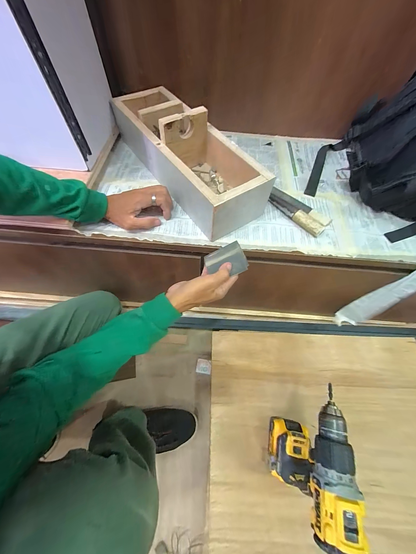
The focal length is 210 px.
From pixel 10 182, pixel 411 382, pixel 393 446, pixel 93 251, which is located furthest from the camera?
pixel 411 382

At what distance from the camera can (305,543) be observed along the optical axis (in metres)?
0.445

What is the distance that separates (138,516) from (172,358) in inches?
19.80

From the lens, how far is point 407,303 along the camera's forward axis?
24.55 inches

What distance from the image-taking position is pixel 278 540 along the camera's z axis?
44.7 cm

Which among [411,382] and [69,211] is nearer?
[69,211]

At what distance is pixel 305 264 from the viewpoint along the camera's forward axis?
1.467ft

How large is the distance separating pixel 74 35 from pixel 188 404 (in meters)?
0.911

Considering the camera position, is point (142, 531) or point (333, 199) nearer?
point (142, 531)

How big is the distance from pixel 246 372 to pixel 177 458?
11.06 inches

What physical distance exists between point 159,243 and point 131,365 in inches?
17.48

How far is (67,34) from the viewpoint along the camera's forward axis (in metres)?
0.410

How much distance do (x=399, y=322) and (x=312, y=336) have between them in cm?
35.4

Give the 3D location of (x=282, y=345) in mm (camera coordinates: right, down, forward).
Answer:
(225, 208, 625)

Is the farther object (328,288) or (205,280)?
(328,288)

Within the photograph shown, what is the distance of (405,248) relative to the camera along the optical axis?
43.0cm

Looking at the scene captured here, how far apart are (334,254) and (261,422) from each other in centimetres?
45.6

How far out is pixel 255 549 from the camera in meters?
0.435

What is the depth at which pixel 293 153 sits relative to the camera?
577mm

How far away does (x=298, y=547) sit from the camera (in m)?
0.443

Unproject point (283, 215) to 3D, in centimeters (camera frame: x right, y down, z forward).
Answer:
(16.7, -13.7, 45.7)

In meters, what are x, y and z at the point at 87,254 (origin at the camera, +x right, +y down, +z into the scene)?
(-0.274, -0.050, 0.469)

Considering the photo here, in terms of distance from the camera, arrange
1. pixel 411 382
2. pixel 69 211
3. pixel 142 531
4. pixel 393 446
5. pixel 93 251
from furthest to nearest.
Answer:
pixel 411 382, pixel 393 446, pixel 93 251, pixel 69 211, pixel 142 531
